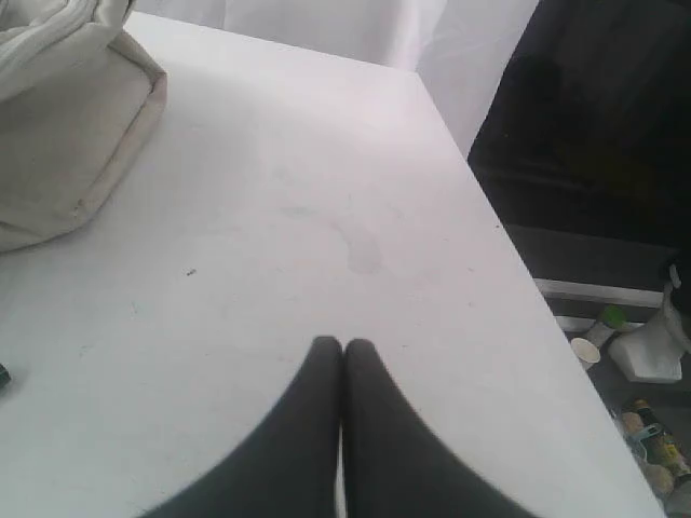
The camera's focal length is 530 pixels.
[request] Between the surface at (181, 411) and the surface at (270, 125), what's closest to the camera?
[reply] The surface at (181, 411)
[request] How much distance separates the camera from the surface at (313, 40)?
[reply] 750 millimeters
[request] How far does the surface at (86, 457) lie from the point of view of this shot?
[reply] 244 millimeters
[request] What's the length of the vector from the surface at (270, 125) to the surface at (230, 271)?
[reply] 198 millimeters
